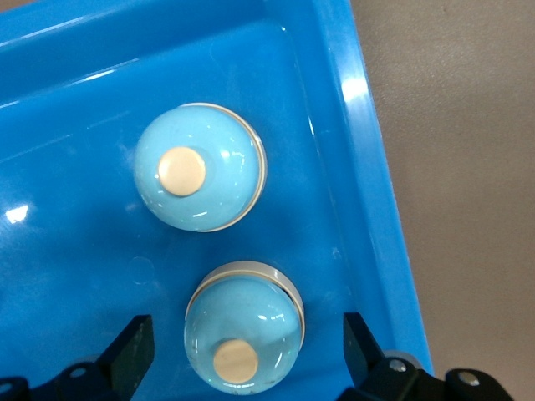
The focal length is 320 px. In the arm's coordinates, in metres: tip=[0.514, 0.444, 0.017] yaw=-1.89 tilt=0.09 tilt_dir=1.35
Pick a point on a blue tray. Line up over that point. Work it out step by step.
Blue tray: at (92, 68)
Where the gripper would land: (248, 319)
Gap right in the image ≈ -0.080 m
Gap up in the image ≈ 0.128 m
Image right, in the arm's axes = (cos(yaw), sin(yaw)) = (cos(-1.89), sin(-1.89)) = (-0.314, -0.949)
Image up, in the arm's axes = (-sin(yaw), cos(yaw)) = (0.949, -0.314)
Move = gap right × image right + gap up × image up = -0.080 × (-0.314, -0.949) + 0.128 × (0.949, -0.314) = (0.147, 0.036) m
Target = tip + move = (0.514, 0.444) + (0.147, 0.036) = (0.661, 0.480) m
Distance to move = √(0.147² + 0.036²) = 0.151 m
Lined up before moving (within 0.02 m)? 0.151 ≥ 0.02, so no
